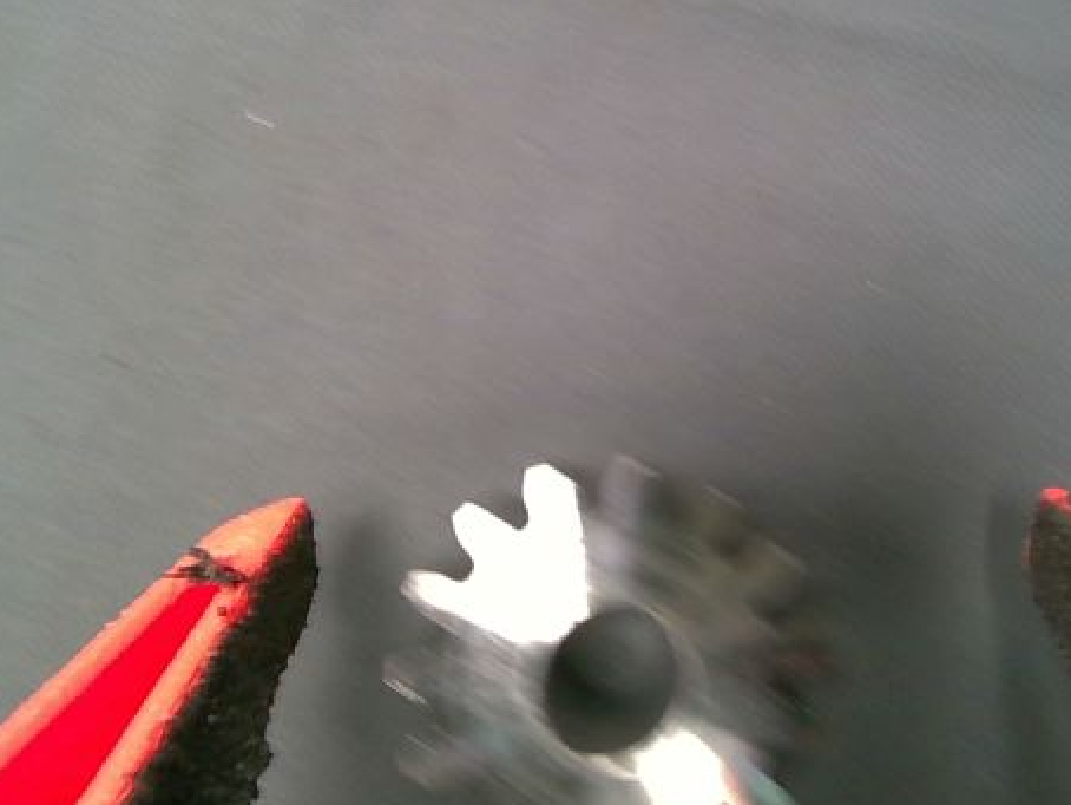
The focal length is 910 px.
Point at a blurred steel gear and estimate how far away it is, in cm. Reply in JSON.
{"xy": [612, 669], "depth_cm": 9.1}
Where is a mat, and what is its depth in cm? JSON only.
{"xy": [588, 90], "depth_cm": 11.9}
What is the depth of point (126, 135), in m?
0.12
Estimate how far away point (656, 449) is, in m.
0.11
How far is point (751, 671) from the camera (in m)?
0.09
